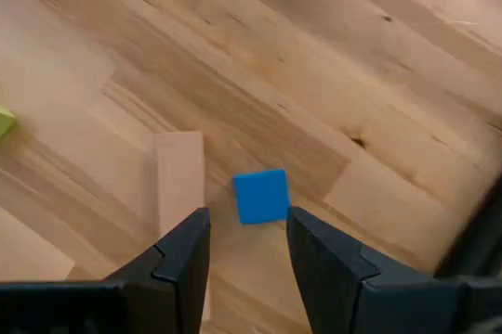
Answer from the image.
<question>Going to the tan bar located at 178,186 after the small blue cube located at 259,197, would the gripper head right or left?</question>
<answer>left</answer>
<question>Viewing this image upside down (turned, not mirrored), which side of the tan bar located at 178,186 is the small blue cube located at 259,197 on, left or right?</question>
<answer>left</answer>
